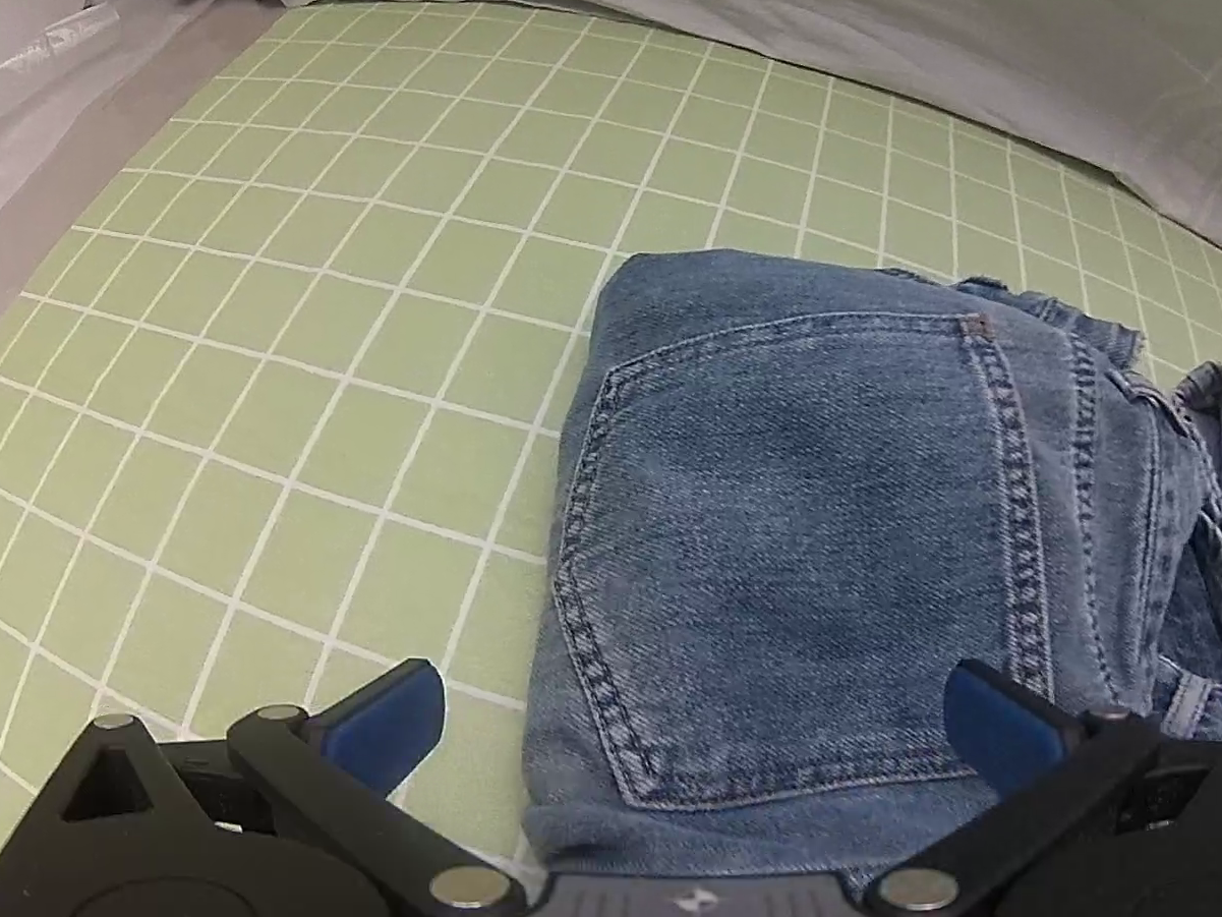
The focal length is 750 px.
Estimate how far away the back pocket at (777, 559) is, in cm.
21.4
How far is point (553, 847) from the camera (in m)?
0.166
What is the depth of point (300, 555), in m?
0.230
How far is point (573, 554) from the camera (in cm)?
21.0
